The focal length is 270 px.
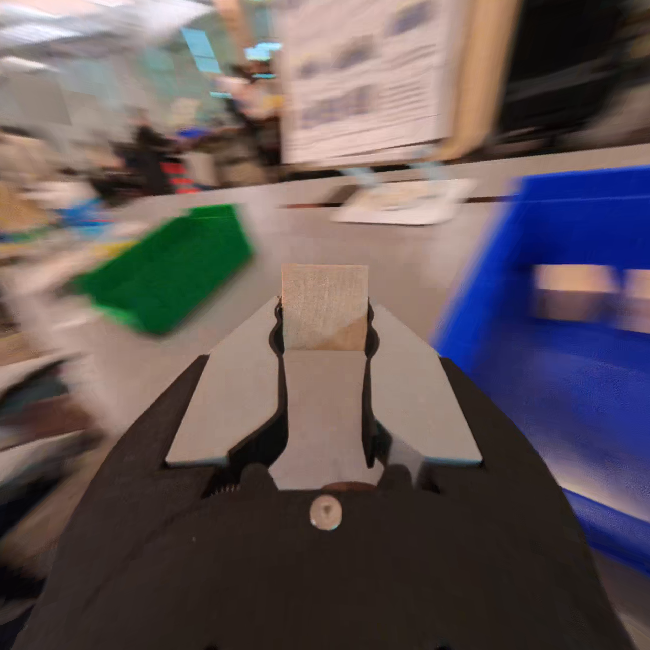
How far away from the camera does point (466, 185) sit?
513 mm

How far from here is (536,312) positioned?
28.5 centimetres

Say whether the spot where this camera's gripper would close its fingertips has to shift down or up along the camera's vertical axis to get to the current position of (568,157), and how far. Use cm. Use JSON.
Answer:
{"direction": "up", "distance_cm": 27.7}

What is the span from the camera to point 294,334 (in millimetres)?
123

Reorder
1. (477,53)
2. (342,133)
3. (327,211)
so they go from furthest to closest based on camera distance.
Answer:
(327,211) → (342,133) → (477,53)

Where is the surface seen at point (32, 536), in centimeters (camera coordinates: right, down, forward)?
(-80.3, 58.0, 74.9)

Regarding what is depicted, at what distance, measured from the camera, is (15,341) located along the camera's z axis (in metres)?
2.627

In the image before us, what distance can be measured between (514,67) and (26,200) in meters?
2.493

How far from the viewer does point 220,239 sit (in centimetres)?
52.3

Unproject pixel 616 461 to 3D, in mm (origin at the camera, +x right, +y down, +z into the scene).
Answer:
(201, 94, 188)

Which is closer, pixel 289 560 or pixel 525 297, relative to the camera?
pixel 289 560

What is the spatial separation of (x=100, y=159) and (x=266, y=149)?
389.5 cm

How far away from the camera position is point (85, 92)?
476.5 centimetres

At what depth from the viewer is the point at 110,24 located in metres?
4.652

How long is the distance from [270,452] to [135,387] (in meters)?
0.426

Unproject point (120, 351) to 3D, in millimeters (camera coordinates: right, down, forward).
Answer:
(-363, 47, 485)

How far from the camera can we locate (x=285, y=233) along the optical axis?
2.038 ft

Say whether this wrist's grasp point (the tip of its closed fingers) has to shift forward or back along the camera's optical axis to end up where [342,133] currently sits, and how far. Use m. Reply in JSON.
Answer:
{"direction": "forward", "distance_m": 0.282}

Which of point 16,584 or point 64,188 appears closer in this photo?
point 16,584

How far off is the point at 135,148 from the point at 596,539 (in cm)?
291.9

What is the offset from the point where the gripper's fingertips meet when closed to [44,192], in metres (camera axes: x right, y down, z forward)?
(-0.679, -0.307, 0.509)

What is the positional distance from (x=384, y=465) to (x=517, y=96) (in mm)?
2117

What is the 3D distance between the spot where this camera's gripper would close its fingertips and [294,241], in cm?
46.5

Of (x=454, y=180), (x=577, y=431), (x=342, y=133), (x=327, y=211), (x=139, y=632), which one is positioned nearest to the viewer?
(x=139, y=632)

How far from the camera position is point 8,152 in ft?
10.327

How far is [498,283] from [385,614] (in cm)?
33.9

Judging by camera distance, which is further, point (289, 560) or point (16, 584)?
point (16, 584)
